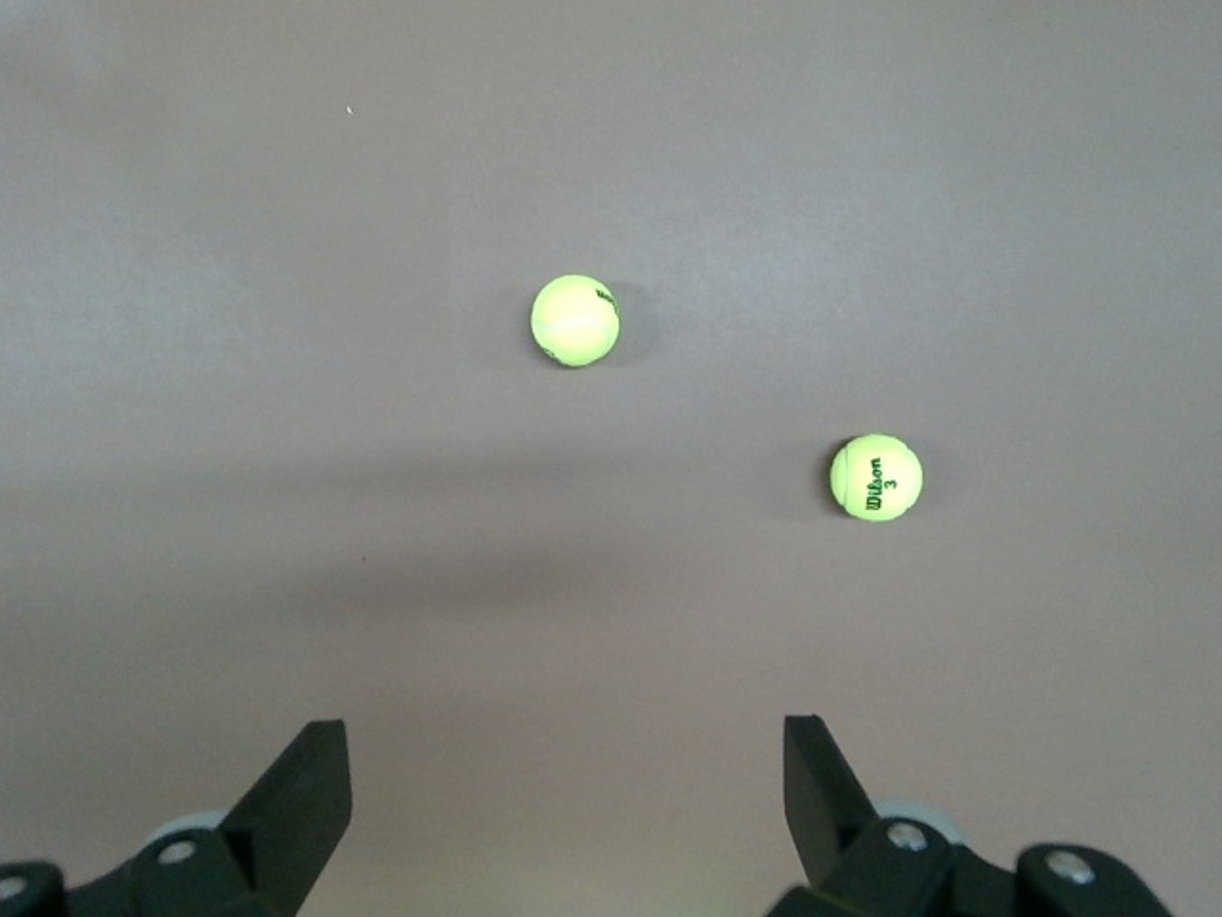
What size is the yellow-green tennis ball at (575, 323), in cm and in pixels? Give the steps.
True span ≈ 6.6 cm
Opposite edges: (575, 276), (575, 365)
Span in pixels = 365 - 276 = 89 px
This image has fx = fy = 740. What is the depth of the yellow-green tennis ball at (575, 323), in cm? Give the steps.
Distance from the camera = focal length * true span / span in pixels = 740 * 6.6 / 89 = 54.9 cm
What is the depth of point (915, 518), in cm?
62.0
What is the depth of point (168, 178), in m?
0.59
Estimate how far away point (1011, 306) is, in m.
0.59
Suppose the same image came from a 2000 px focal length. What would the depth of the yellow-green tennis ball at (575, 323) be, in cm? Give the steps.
Distance from the camera = focal length * true span / span in pixels = 2000 * 6.6 / 89 = 148.3 cm
